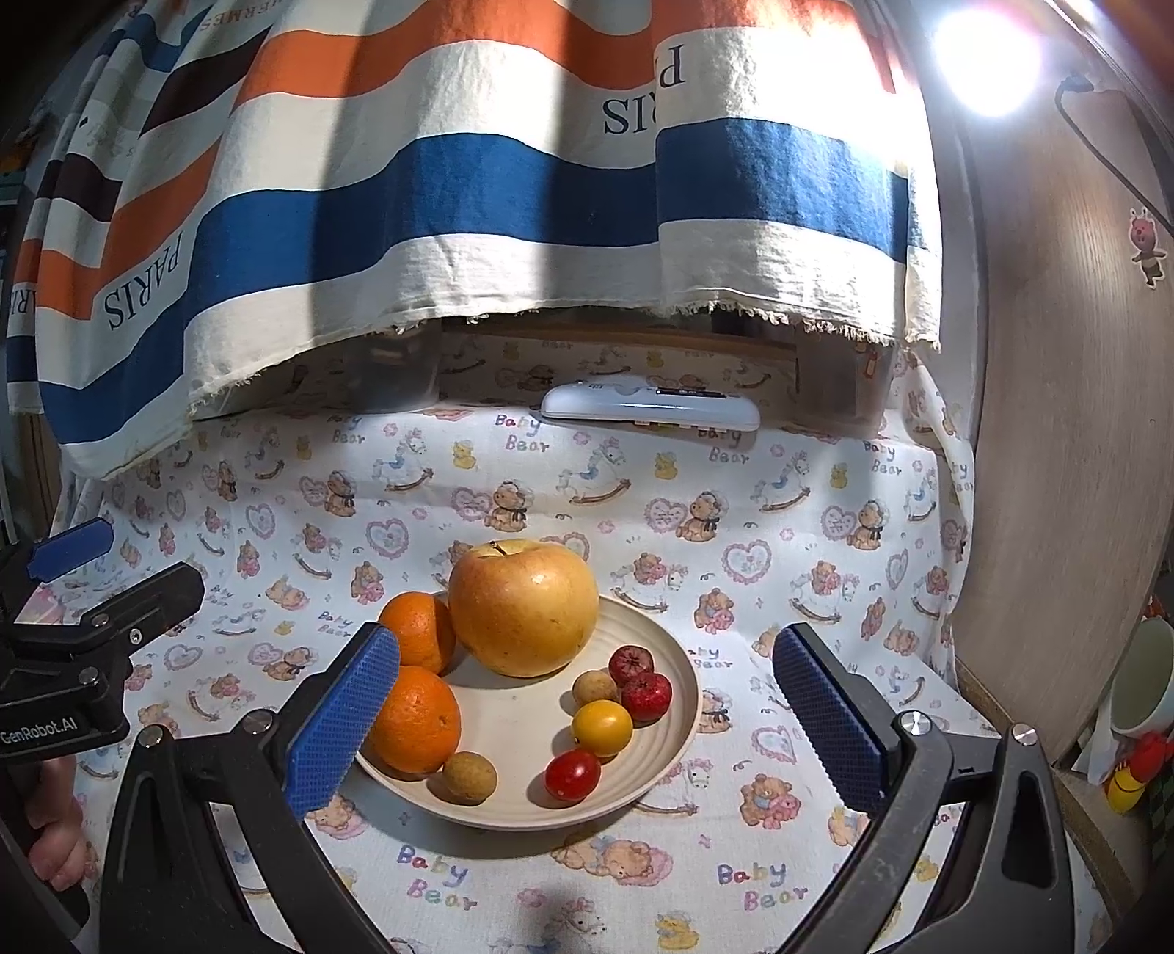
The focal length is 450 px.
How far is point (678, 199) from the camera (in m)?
0.206
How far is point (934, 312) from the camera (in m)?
0.187
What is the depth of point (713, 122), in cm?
17.4
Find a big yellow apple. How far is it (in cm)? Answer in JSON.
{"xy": [523, 601], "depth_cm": 21.6}
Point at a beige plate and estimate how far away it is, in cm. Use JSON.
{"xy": [511, 720], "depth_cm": 21.2}
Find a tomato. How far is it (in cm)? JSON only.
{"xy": [572, 773], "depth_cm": 16.0}
